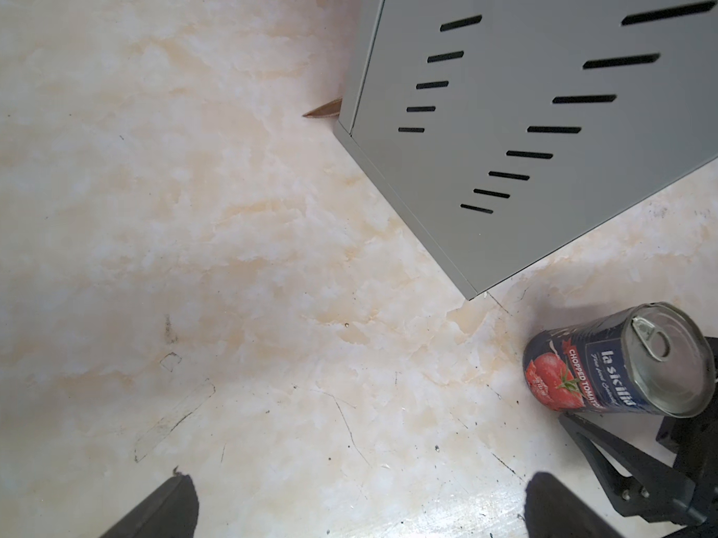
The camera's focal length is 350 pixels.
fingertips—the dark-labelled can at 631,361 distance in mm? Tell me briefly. Around 234 mm, I'd say.
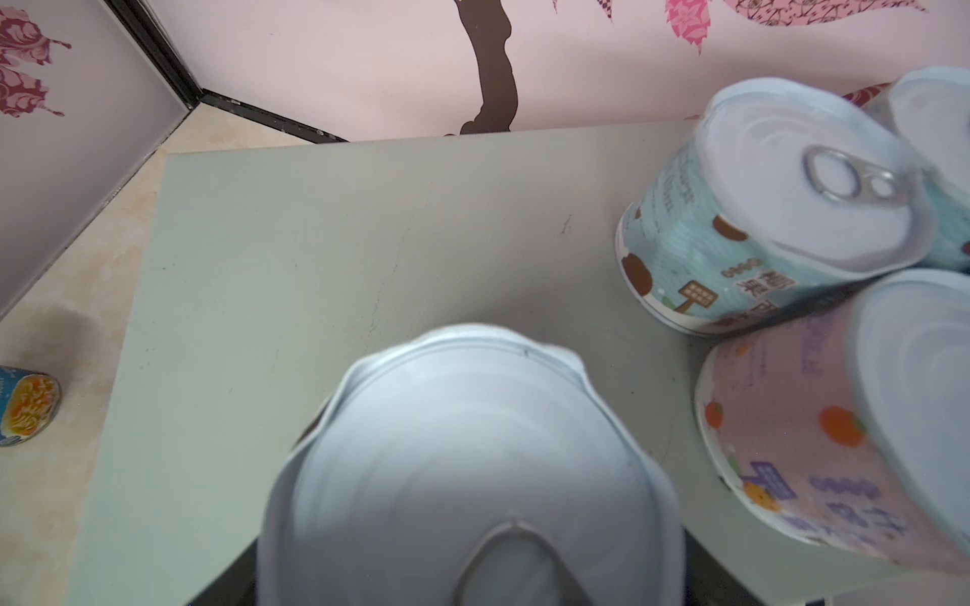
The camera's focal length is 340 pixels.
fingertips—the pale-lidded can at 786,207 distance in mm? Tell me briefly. Around 125 mm, I'd say.
